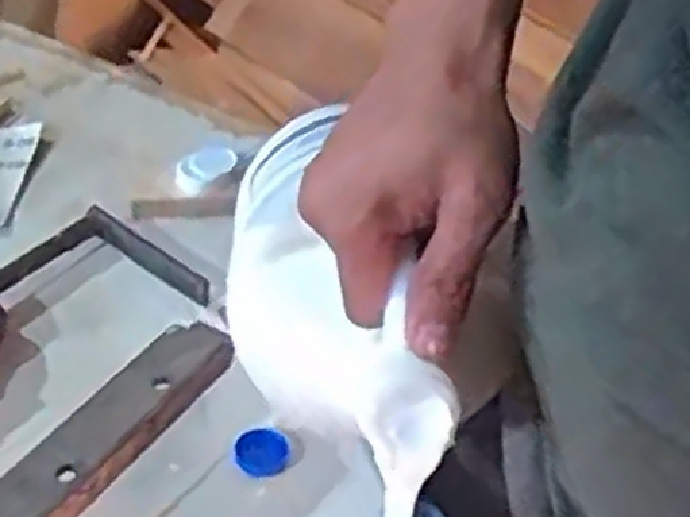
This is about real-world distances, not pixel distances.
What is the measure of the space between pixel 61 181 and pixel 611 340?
0.55 metres

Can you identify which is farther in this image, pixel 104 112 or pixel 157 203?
pixel 104 112

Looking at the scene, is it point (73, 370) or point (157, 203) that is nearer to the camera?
point (73, 370)

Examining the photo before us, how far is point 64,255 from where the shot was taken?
698 mm

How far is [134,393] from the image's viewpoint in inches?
21.56

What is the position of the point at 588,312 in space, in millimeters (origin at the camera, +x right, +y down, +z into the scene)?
(77, 17, 339)

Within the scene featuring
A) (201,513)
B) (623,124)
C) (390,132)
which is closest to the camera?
(623,124)

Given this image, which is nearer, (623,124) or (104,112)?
(623,124)

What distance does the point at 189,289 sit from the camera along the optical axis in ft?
2.21

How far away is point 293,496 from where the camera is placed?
57.0 cm

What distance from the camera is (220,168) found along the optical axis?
2.570ft

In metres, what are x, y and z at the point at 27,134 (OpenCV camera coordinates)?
(-0.259, -0.102, 0.807)

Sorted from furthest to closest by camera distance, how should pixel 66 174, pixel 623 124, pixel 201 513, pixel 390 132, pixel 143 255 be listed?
pixel 66 174, pixel 143 255, pixel 201 513, pixel 390 132, pixel 623 124

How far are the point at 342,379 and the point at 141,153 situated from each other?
0.40 meters

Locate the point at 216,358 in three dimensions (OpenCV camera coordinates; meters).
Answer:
(-0.072, 0.056, 0.564)

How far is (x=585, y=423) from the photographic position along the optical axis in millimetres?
362

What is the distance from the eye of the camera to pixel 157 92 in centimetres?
88.4

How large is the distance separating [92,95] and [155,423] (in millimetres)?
412

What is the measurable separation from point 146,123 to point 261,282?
0.41m

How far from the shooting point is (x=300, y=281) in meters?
0.48

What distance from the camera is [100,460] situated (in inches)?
19.86

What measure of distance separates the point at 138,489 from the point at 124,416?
0.05 metres

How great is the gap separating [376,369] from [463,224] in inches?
4.61
